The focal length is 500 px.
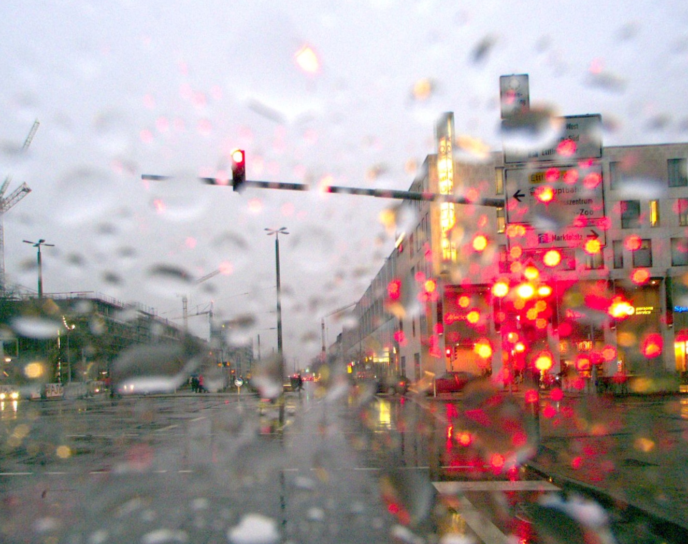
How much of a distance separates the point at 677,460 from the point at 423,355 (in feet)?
143

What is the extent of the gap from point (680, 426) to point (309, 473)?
8881mm

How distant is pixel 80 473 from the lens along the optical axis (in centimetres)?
729

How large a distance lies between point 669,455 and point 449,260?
5.49 meters

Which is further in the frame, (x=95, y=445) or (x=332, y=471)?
(x=95, y=445)

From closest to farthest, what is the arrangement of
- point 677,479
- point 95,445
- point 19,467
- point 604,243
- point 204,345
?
1. point 677,479
2. point 19,467
3. point 95,445
4. point 604,243
5. point 204,345

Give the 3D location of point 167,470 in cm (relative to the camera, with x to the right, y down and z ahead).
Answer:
(-276, 302, 734)

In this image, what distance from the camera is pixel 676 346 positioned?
1771 inches

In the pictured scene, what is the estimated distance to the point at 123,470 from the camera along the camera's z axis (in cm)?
748

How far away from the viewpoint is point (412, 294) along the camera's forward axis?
180 feet

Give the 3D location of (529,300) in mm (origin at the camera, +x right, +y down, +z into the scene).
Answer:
(17737, 2916, 49268)

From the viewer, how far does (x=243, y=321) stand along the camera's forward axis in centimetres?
3931

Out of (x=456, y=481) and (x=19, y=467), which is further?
(x=19, y=467)

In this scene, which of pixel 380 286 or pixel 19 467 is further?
pixel 380 286

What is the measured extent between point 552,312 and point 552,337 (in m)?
2.11

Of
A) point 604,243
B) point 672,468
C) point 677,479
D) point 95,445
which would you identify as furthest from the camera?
point 604,243

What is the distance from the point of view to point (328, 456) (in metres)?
8.71

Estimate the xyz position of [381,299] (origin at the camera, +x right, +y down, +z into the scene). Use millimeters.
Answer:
(4122, 3171, 57024)

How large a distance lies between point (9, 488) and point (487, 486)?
21.2 ft

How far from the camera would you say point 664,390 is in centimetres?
2349

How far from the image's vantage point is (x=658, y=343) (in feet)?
159

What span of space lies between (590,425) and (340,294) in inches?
1791

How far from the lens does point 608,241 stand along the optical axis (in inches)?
427
